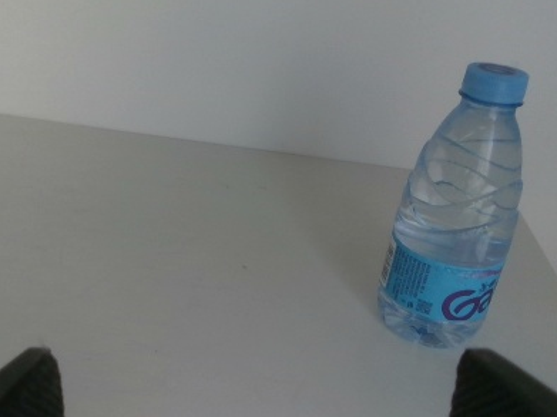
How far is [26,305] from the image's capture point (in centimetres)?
37.4

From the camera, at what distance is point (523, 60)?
59.6 cm

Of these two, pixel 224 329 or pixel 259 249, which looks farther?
pixel 259 249

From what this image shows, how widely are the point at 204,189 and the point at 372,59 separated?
0.648 feet

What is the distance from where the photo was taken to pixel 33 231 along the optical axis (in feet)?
1.482

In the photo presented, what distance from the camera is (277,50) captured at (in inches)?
23.67

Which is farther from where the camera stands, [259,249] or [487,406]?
[259,249]

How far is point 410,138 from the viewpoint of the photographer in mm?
640

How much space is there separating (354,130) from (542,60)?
0.171 metres

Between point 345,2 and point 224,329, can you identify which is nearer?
point 224,329

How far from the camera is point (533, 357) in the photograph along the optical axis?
1.340 feet

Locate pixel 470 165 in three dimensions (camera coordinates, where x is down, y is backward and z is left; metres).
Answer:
(-0.022, -0.349, -0.100)

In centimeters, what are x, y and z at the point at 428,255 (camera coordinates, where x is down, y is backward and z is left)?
(2.6, -36.8, -8.3)

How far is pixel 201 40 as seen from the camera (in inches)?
23.55

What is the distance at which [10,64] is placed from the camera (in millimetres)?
614

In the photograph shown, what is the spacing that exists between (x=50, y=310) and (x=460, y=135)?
253 millimetres

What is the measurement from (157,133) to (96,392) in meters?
0.368

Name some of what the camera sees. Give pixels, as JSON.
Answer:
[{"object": "water bottle", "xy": [455, 234]}]
